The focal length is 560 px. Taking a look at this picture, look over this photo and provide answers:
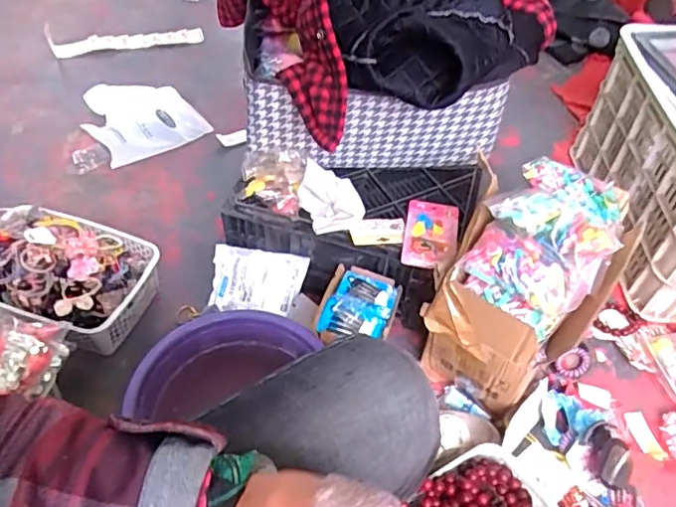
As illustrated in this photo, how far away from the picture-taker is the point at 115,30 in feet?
5.667

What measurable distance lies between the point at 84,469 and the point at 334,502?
145 mm

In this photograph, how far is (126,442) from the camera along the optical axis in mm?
308

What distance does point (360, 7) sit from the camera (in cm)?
79.2

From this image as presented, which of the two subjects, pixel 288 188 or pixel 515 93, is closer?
pixel 288 188

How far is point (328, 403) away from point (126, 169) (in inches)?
39.50

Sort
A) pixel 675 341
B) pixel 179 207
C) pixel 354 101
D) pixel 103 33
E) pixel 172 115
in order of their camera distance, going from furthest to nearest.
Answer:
pixel 103 33, pixel 172 115, pixel 179 207, pixel 675 341, pixel 354 101

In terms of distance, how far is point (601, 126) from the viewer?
1.196 meters

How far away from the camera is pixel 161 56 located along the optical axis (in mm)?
1580

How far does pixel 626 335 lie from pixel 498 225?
1.323 ft

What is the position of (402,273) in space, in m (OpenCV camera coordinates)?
(0.103, 0.033, 0.902)

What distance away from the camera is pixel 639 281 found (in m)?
1.016

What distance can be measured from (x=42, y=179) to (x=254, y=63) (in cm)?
56.4

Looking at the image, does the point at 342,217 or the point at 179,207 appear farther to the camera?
the point at 179,207

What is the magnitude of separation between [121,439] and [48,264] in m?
0.707

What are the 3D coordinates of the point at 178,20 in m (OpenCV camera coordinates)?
(-0.494, -0.722, 1.746)

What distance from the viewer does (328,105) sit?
2.511 ft

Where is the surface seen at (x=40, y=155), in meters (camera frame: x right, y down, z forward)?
(-0.666, -0.219, 1.260)

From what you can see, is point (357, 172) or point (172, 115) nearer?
point (357, 172)

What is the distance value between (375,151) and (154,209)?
1.720 feet

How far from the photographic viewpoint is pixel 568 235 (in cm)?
69.0

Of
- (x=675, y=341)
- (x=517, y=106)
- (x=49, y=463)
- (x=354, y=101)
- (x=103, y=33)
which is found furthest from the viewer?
(x=103, y=33)

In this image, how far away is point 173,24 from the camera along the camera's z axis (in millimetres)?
1771
